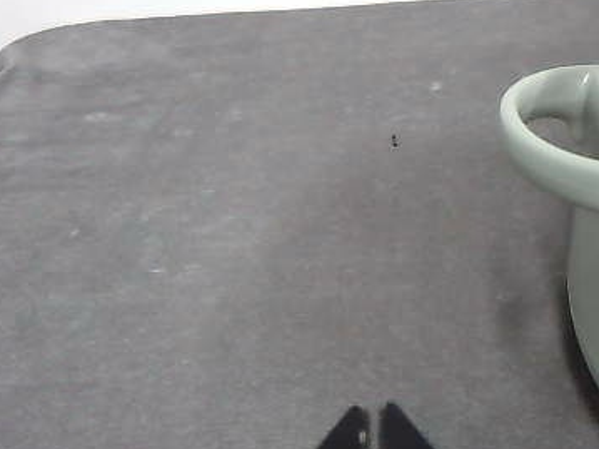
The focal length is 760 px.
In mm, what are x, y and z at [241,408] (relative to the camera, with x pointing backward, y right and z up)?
(-298, -23, -72)

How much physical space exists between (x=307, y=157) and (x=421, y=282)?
0.149 metres

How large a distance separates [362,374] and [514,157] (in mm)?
143

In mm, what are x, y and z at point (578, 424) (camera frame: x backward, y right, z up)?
(-265, 101, -73)

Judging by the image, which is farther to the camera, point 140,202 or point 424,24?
point 424,24

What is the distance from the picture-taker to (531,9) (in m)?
0.660

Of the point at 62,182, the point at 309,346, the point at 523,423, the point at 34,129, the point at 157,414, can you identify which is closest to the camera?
the point at 523,423

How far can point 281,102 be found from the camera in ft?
1.802

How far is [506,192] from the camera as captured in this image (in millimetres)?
407

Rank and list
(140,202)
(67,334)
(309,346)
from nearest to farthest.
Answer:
(309,346) → (67,334) → (140,202)

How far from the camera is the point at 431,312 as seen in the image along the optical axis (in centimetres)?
33.0

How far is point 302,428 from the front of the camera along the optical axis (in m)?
0.284

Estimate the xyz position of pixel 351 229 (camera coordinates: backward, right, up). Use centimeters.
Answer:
(-39.6, 2.7, -0.3)

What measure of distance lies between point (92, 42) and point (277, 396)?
511 millimetres

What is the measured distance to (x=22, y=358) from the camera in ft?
1.127

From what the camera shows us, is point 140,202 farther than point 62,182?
No

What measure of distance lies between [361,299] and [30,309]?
156 mm

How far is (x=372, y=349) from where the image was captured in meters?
0.315

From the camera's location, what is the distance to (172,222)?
16.73 inches

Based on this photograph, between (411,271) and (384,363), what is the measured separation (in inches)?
2.53

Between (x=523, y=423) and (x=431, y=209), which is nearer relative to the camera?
(x=523, y=423)

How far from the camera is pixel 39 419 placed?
1.016ft
